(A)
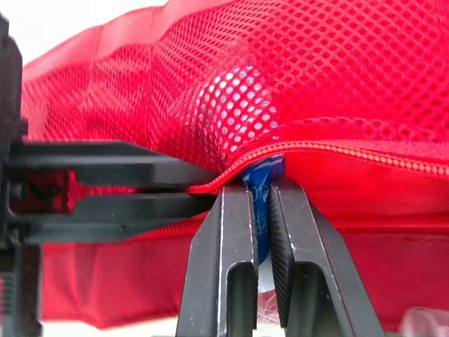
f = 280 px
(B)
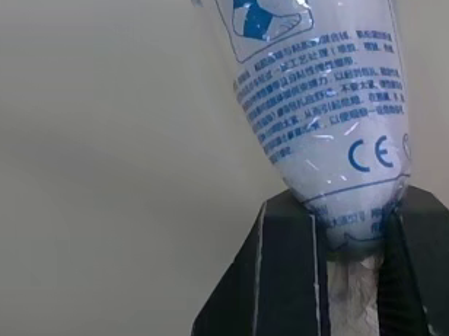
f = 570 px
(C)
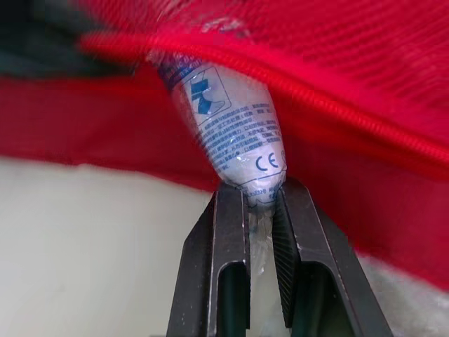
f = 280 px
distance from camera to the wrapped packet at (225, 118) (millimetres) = 78
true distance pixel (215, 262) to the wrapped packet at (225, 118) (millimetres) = 39
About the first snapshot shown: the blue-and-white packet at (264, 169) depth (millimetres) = 86
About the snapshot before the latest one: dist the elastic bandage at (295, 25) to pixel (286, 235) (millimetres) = 32
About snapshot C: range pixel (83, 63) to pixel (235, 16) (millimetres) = 49
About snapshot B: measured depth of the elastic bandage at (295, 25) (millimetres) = 85
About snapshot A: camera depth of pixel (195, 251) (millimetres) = 63
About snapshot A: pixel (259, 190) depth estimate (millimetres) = 83
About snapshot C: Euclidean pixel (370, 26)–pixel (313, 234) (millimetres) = 64
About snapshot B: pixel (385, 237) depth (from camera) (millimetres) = 80
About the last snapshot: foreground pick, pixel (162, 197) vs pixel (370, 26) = pixel (370, 26)
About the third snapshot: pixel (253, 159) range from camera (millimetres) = 76
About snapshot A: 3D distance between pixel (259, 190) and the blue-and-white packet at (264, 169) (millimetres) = 7
